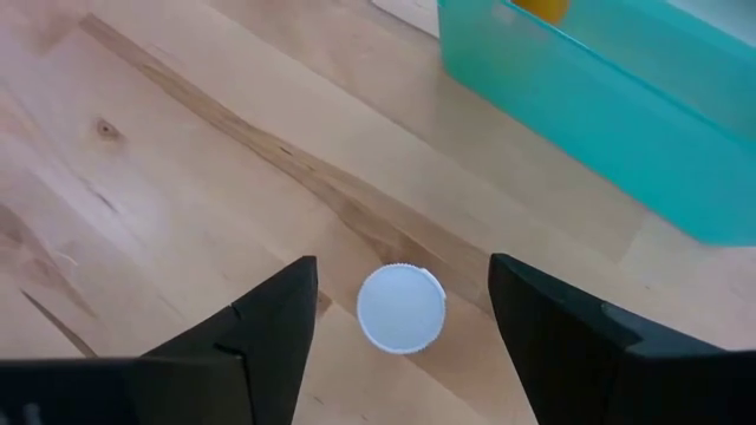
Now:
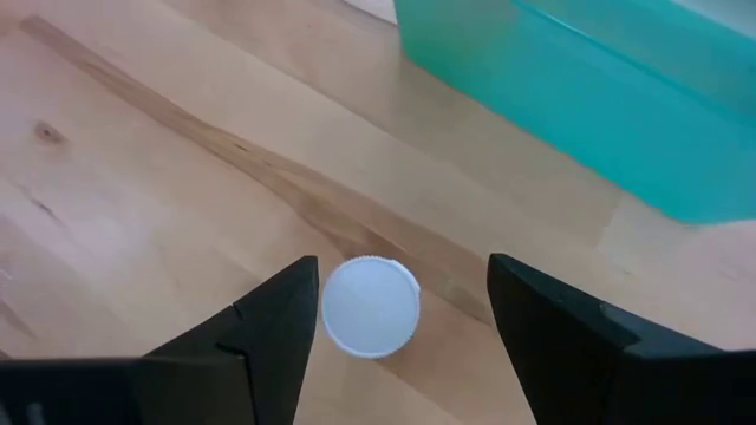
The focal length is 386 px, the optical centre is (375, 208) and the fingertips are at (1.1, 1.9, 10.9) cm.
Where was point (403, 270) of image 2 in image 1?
[431, 278]
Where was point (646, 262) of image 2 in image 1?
[667, 280]
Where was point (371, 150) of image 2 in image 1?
[408, 159]
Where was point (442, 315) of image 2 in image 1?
[470, 319]
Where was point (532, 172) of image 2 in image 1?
[560, 188]
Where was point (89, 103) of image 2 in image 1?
[144, 102]
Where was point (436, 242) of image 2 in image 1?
[468, 251]
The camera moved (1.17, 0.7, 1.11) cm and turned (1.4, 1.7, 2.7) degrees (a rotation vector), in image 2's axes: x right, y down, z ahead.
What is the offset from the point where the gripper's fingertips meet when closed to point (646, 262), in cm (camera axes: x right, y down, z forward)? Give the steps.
In image 1: (667, 280)
Lens distortion: small
Without the rotation = (667, 280) rotated by (-1.4, -1.7, -2.7) degrees = (654, 275)
Parallax in y = 275 - 262 = 13 px
Pixels from centre = 275 - 208 = 67 px
Depth = (focal length * move down - pixels from centre * move ahead) / parallax = (386 * 0.7 - 67 * 1.11) / 13 = (270.2 - 74.37) / 13 = 195.83 / 13 = 15.1 cm
Right of the camera ~ 10.8 cm
Down from the camera ~ 2.1 cm
Offset = (right, down, depth) - fingertips = (10.8, 2.1, 15.1) - (1.1, 1.9, 10.9) = (9.7, 0.2, 4.2) cm
Between the fingers? no
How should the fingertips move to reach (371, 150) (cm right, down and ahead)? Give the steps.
In image 1: (408, 159)
Lens distortion: small
Without the rotation = (408, 159) rotated by (-1.4, -1.7, -2.7) degrees = (394, 167)
Parallax in x = 394 - 371 = 23 px
Pixels from centre = 394 - 375 = 19 px
Depth = (focal length * move right - pixels from centre * move ahead) / parallax = (386 * 1.17 - 19 * 1.11) / 23 = (451.62 - 21.09) / 23 = 430.53 / 23 = 18.7 cm
Right of the camera = (x - centre x) * depth / focal length = (371 - 375) * 18.7 / 386 = -0.2 cm
Down from the camera = (y - centre y) * depth / focal length = (150 - 208) * 18.7 / 386 = -2.8 cm
Offset = (right, down, depth) - fingertips = (-0.2, -2.8, 18.7) - (1.1, 1.9, 10.9) = (-1.3, -4.7, 7.8) cm
Between the fingers? no
